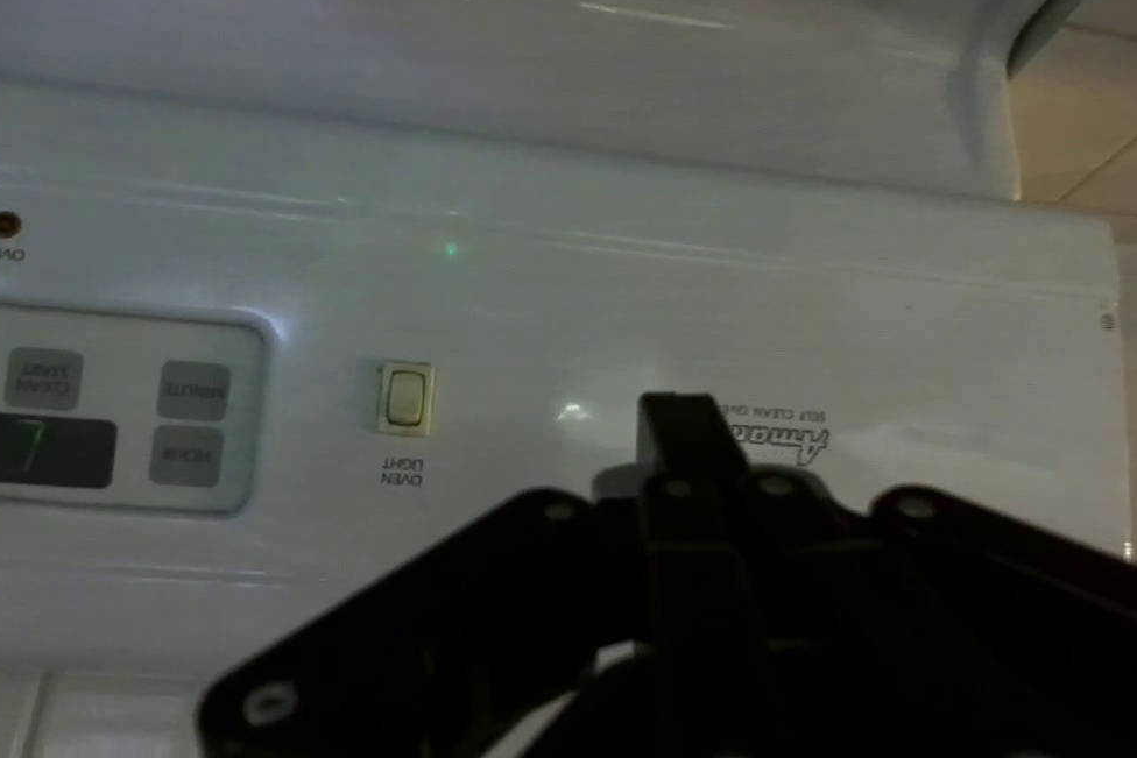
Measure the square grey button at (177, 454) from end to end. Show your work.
Physical size ≈ 1.9 cm
Endpoints: (152, 453), (220, 458)
Size in pixels = √((220 - 152)² + (458 - 453)²) = 68 px
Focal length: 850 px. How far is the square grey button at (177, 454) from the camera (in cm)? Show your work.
Distance from the camera = focal length · physical size / size in pixels = 850 · 1.9 / 68 = 23.8 cm
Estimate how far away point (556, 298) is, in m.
0.256
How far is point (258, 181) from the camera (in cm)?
24.9
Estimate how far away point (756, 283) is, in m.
0.266
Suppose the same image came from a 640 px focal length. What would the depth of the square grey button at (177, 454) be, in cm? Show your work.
Distance from the camera = focal length · physical size / size in pixels = 640 · 1.9 / 68 = 17.9 cm
